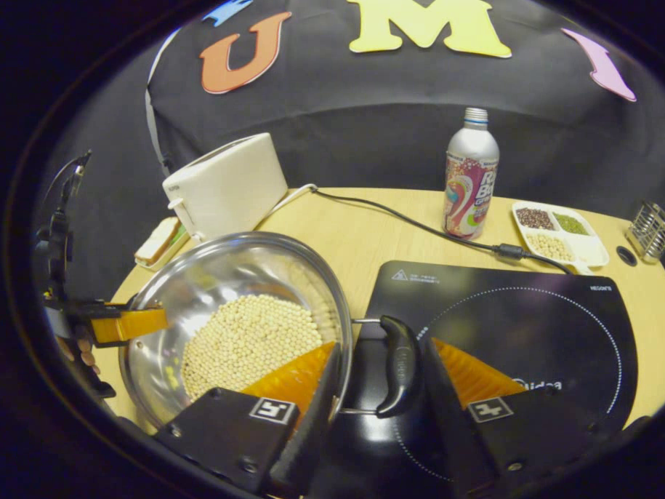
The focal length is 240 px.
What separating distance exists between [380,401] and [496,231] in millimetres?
307

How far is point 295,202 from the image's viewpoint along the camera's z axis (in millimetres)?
471

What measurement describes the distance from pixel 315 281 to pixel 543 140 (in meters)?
0.573

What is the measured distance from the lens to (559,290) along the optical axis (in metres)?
0.136

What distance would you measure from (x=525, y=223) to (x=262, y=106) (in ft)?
2.150

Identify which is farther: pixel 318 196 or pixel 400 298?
pixel 318 196

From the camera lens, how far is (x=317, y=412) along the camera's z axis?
71 millimetres

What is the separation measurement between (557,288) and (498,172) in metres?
0.411

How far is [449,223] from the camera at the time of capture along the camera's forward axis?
29.6 centimetres

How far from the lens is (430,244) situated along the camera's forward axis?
0.974ft

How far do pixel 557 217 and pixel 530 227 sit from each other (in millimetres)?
87

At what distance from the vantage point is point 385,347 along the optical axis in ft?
0.519

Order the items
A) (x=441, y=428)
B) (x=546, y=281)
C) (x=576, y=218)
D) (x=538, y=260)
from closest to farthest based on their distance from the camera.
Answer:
1. (x=441, y=428)
2. (x=546, y=281)
3. (x=538, y=260)
4. (x=576, y=218)

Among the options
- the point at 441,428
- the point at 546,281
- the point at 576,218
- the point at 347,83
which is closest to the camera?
the point at 441,428

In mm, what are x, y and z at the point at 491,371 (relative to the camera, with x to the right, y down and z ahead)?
(73, 68, 78)

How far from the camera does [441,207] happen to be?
36.4cm

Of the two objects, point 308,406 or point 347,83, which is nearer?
point 308,406

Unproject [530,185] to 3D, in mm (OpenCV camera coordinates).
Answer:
(463, -185, 393)

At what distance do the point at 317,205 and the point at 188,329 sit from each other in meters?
0.327

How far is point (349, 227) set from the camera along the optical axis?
36.5 cm

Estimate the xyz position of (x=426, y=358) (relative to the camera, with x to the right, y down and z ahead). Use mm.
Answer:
(53, 74, 116)

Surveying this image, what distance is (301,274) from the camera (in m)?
0.218

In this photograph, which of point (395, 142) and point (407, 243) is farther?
point (395, 142)
